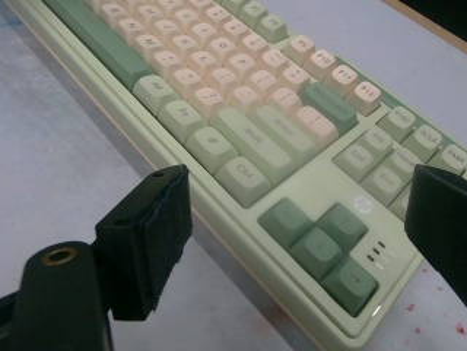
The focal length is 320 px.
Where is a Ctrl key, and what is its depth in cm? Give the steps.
Position in the image: (238, 176)
Opposite edges: (228, 164), (260, 198)
Size in the image = sqrt((260 - 228)**2 + (198 - 164)**2) = 47 px
True size ~ 2.2 cm
Distance = focal length * true size / size in the image = 320 * 2.2 / 47 = 15.0 cm
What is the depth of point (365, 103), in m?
0.196
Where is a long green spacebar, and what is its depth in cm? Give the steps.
Position in the image: (102, 41)
Opposite edges: (87, 48), (109, 26)
Size in the image = sqrt((109 - 87)**2 + (48 - 26)**2) = 31 px
True size ~ 1.9 cm
Distance = focal length * true size / size in the image = 320 * 1.9 / 31 = 19.6 cm
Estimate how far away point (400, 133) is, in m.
0.190
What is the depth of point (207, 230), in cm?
15.9
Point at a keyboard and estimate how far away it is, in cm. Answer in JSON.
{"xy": [234, 100], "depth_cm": 17.9}
